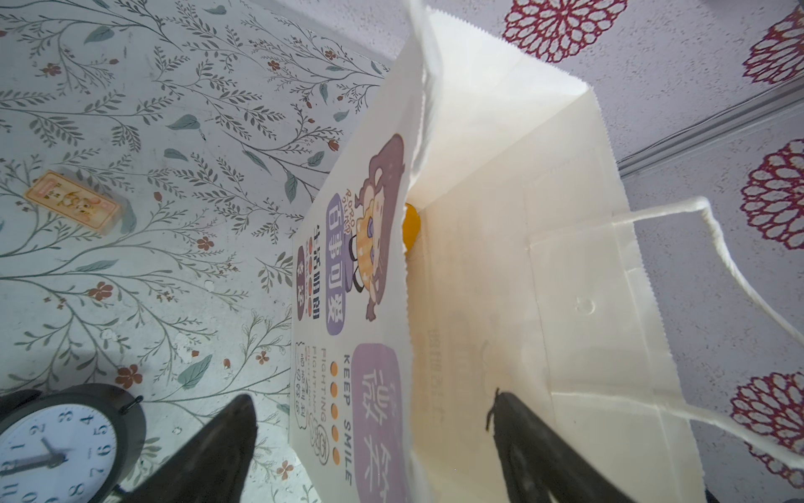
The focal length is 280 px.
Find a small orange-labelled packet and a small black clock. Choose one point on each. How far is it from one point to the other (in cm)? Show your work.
Small orange-labelled packet: at (72, 206), depth ~ 24.9 cm
Small black clock: at (57, 449), depth ~ 20.2 cm
Offset in the image plane ~ 17.6 cm
Depth offset = 24.9 - 20.2 = 4.7 cm
Distance = sqrt(offset in the image plane**2 + depth offset**2) = sqrt(17.6**2 + 4.7**2) = 18.2 cm
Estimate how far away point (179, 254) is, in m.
0.286
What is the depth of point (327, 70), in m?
0.421
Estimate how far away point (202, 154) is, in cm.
31.9
